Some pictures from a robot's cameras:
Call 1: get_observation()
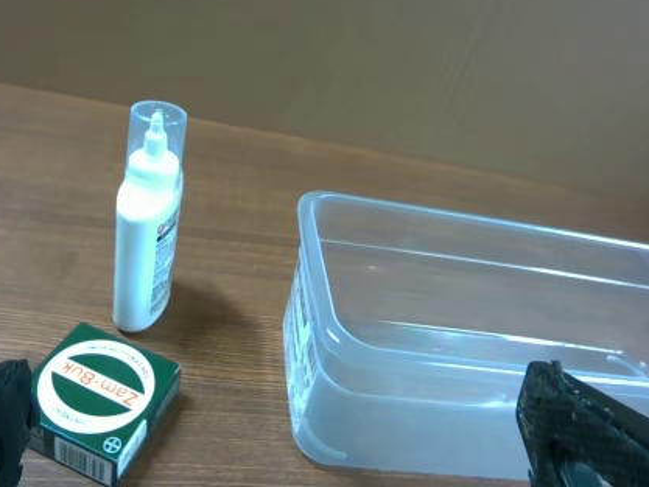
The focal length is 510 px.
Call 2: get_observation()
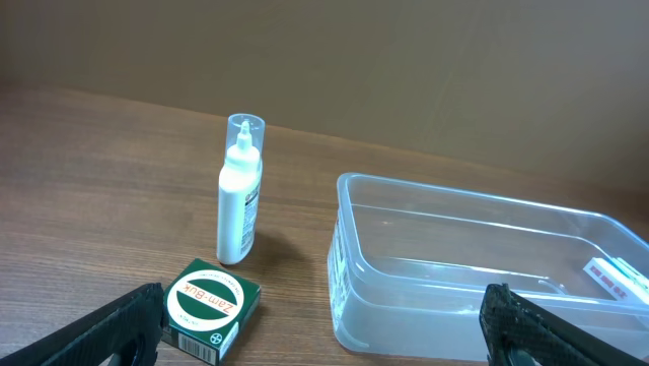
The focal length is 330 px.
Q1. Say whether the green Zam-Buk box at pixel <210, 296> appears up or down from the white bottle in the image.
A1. down

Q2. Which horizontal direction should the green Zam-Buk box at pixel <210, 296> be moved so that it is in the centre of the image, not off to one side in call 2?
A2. right

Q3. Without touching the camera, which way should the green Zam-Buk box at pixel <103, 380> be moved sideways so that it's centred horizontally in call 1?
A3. right

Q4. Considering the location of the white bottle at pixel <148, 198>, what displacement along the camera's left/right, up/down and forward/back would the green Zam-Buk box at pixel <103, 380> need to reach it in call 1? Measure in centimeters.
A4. 1.9 to the right / 9.2 up / 1.4 forward

